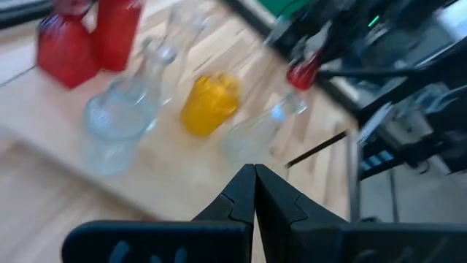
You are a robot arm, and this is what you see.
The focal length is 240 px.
**Question:** What's the camera depth reading for the unsorted yellow vase at (x=213, y=101)? [millimeters]
**Answer:** Approximately 317 millimeters

**Question:** What's the camera depth reading for the red vase at (x=66, y=55)? [millimeters]
**Answer:** Approximately 276 millimeters

**Question:** What would the unsorted yellow vase at (x=213, y=101) measure tip to tip? [millimeters]
**Answer:** Approximately 106 millimeters

**Question:** need width of the unsorted yellow vase at (x=213, y=101)
[millimeters]
**Answer:** Approximately 66 millimeters

**Question:** Say how far the red vase at (x=66, y=55) is from the unsorted yellow vase at (x=213, y=101). [millimeters]
**Answer:** Approximately 182 millimeters

